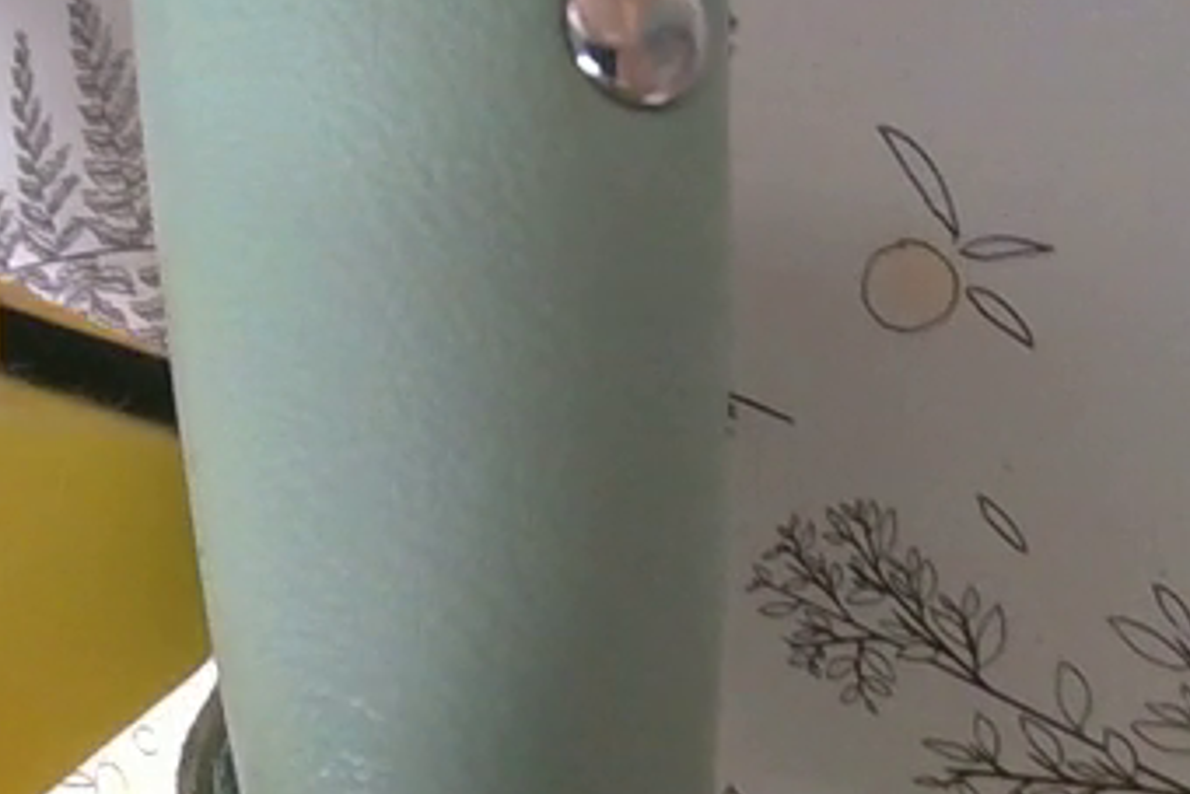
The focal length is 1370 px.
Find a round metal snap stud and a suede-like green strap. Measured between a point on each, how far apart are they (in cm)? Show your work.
Round metal snap stud: pixel (635, 22), depth ~ 5.4 cm
Suede-like green strap: pixel (449, 260), depth ~ 5.3 cm
Offset in the image plane ~ 1.2 cm
Depth offset = 5.4 - 5.3 = 0.1 cm
Total distance = sqrt(offset in the image plane**2 + depth offset**2) = sqrt(1.2**2 + 0.1**2) = 1.2 cm
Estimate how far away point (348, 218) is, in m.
0.053
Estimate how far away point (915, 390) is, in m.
0.117
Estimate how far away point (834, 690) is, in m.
0.124
